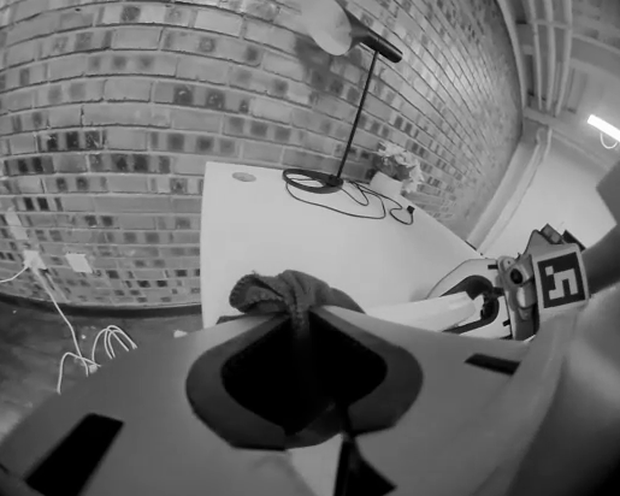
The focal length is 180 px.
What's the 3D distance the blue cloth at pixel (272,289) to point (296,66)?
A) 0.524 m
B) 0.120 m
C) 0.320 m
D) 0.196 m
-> A)
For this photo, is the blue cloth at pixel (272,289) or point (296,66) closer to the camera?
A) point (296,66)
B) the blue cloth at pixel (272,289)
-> B)
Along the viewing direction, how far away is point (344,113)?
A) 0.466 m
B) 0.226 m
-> A)
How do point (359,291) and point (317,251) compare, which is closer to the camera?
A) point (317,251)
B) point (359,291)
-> B)
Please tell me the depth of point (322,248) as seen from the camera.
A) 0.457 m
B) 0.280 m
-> B)
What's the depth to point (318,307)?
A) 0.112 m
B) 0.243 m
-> A)
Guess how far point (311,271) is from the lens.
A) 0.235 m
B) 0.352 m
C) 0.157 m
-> A)
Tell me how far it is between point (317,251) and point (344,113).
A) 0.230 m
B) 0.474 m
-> B)
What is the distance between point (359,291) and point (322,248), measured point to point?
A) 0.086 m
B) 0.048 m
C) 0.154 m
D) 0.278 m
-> A)
